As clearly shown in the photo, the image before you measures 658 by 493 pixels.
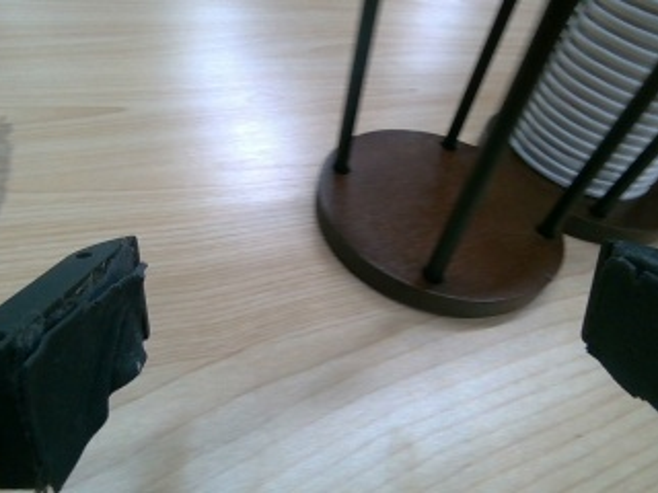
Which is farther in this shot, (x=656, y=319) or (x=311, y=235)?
(x=311, y=235)

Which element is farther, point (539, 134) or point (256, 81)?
point (256, 81)

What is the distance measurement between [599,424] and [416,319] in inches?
2.62

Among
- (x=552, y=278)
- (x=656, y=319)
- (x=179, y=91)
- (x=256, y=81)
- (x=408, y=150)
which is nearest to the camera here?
(x=656, y=319)

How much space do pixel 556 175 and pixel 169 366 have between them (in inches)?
7.58

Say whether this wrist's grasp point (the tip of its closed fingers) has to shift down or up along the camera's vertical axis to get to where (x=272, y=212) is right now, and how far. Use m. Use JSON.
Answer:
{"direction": "up", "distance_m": 0.022}

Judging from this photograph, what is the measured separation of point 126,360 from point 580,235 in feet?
0.664

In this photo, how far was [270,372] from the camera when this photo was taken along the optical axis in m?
0.137

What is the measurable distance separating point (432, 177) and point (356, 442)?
0.402ft

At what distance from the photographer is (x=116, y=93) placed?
0.742 ft

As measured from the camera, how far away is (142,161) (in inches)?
7.65

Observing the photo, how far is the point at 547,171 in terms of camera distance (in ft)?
0.720

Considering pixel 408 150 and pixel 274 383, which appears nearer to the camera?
pixel 274 383

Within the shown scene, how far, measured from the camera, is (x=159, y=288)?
0.151m

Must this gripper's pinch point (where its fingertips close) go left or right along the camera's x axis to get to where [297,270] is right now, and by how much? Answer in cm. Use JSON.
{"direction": "left", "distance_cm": 1.9}

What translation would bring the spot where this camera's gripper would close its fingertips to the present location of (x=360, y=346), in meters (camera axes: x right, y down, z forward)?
(0.004, 0.026, 0.036)

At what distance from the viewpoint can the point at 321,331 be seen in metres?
0.151

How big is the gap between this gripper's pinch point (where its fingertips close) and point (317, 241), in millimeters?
67

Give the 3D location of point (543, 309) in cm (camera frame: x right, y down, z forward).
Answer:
(8.4, 2.5, 17.7)

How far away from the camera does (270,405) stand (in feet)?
0.428

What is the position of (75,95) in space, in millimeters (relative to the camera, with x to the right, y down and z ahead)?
(-127, -76, 219)

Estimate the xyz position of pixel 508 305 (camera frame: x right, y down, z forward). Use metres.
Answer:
(0.066, 0.022, 0.165)

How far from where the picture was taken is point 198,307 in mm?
149

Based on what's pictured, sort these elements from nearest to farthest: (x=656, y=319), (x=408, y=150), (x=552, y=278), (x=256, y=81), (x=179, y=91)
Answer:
1. (x=656, y=319)
2. (x=552, y=278)
3. (x=408, y=150)
4. (x=179, y=91)
5. (x=256, y=81)

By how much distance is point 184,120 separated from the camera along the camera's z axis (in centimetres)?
22.1

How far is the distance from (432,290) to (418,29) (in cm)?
28.7

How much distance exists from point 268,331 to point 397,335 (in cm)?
4.5
